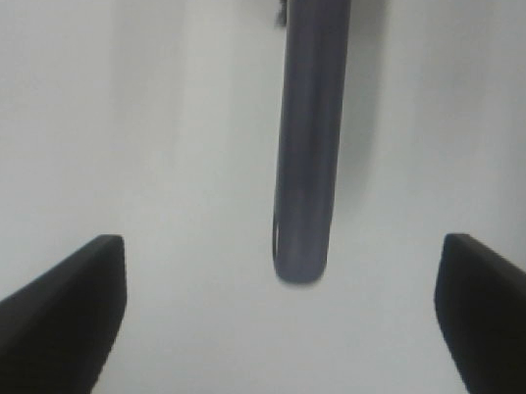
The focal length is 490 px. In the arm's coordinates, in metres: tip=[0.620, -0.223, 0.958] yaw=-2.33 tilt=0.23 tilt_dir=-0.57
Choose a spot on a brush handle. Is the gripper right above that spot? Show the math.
Brush handle: at (311, 120)
Spot straight below the gripper: (287, 182)
Offset right in the image ≈ 0.010 m
Offset up in the image ≈ 0.027 m
Image right, in the arm's axes = (cos(yaw), sin(yaw)) = (cos(-2.33), sin(-2.33)) = (-0.688, -0.725)
Image up, in the arm's axes = (-sin(yaw), cos(yaw)) = (0.725, -0.688)
Move = offset right · image right + offset up · image up = 0.010 · (-0.688, -0.725) + 0.027 · (0.725, -0.688) = (0.013, -0.026) m
Target = tip + move = (0.620, -0.223) + (0.013, -0.026) = (0.633, -0.249) m
Distance to move = √(0.013² + (-0.026)²) = 0.029 m
Lined up (within 0.02 m)? 0.029 ≥ 0.02, so no
